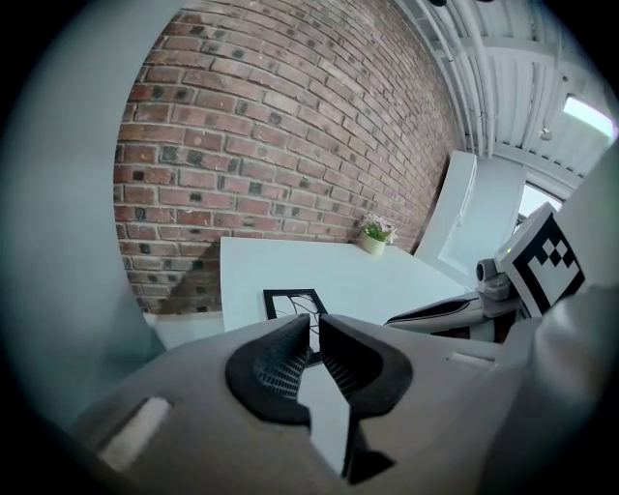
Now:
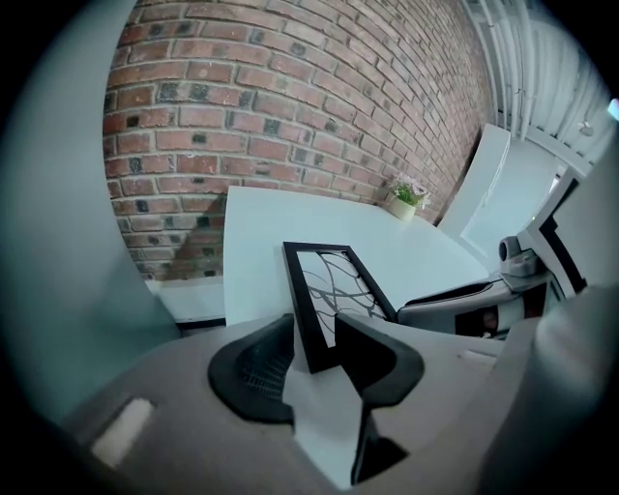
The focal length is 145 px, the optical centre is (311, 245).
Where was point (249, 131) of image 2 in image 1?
[236, 192]
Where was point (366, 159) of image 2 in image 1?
[336, 206]
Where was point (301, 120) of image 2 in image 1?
[279, 181]
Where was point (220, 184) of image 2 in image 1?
[213, 234]
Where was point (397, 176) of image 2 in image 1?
[366, 216]
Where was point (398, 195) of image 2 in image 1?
[368, 233]
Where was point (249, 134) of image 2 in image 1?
[237, 195]
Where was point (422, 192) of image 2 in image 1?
[389, 228]
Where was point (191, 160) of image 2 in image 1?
[188, 215]
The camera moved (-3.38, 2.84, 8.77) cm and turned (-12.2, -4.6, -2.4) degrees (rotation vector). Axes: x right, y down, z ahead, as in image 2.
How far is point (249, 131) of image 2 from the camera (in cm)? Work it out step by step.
In image 1: (236, 192)
Lens distortion: too large to triangulate
Depth by eye ≈ 29.5 cm
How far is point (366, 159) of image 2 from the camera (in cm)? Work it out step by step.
In image 1: (336, 206)
Lens distortion: too large to triangulate
Depth by eye ≈ 49.1 cm
